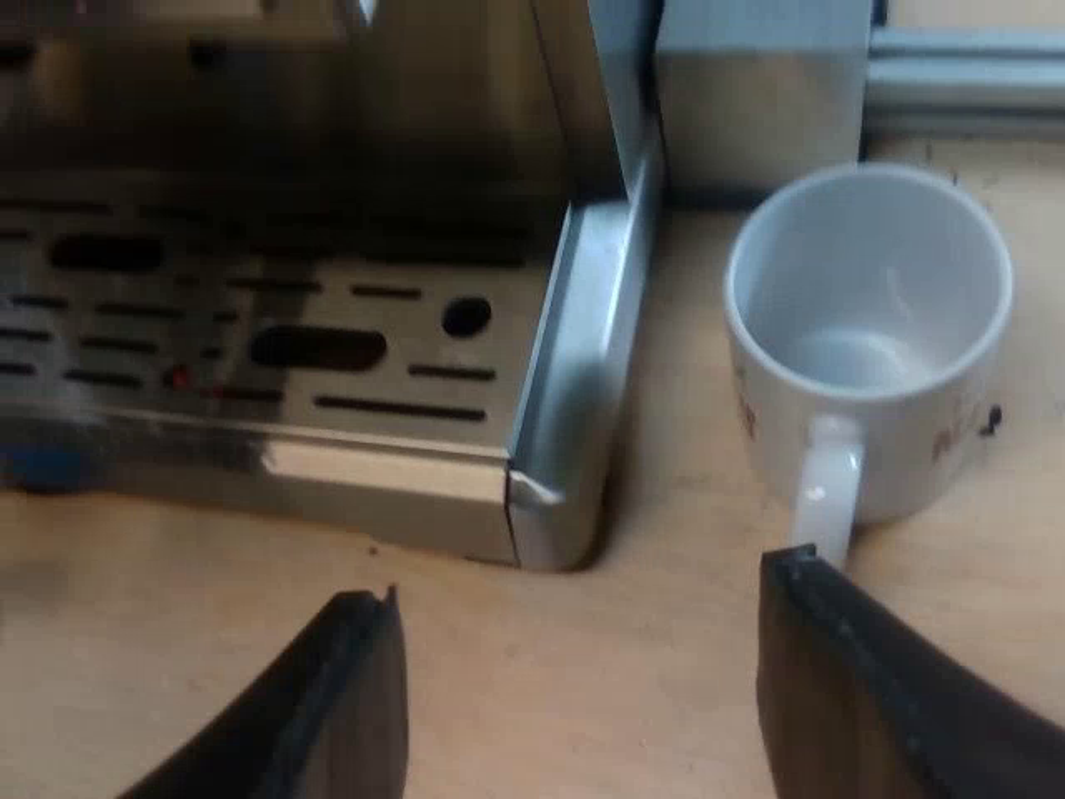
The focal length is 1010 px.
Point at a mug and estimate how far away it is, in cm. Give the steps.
Pixel: (876, 333)
Endpoints: (849, 166), (903, 518)
Size in pixels = √((903 - 849)² + (518 - 166)²) = 356 px
Actual size ≈ 12.5 cm
Distance = focal length · actual size / size in pixels = 1010 · 12.5 / 356 = 35.5 cm
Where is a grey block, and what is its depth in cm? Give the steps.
Pixel: (757, 92)
Endpoints: (658, 96), (864, 96)
Size in pixels = 864 - 658 = 206 px
Actual size ≈ 7.7 cm
Distance = focal length · actual size / size in pixels = 1010 · 7.7 / 206 = 37.8 cm
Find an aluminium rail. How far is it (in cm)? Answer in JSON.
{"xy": [965, 84], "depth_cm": 40.3}
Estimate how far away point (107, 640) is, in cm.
41.0
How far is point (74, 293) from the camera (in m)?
0.422
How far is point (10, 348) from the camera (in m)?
0.416
